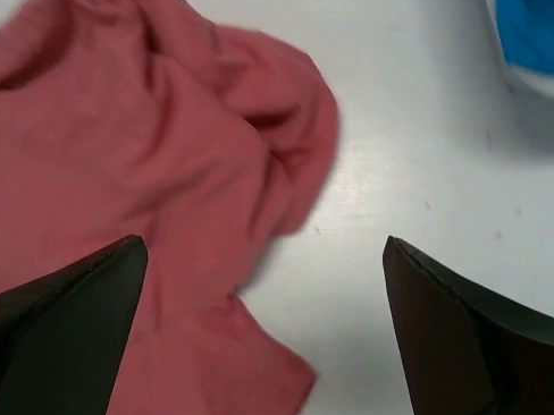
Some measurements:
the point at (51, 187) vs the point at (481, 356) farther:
the point at (51, 187)
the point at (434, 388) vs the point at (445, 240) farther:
the point at (445, 240)
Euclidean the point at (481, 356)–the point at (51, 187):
36.5 cm
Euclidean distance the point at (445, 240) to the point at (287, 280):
11.7 cm
